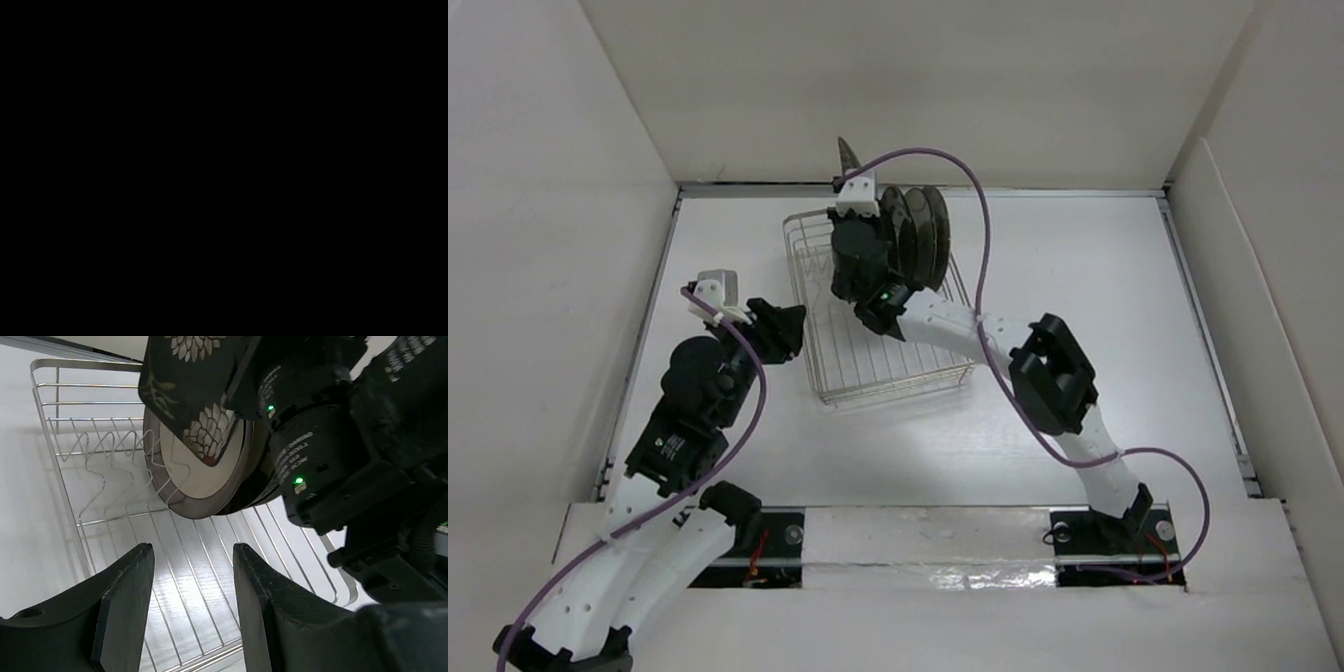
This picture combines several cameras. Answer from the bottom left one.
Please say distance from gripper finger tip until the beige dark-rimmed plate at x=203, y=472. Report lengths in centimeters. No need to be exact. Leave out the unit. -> 26
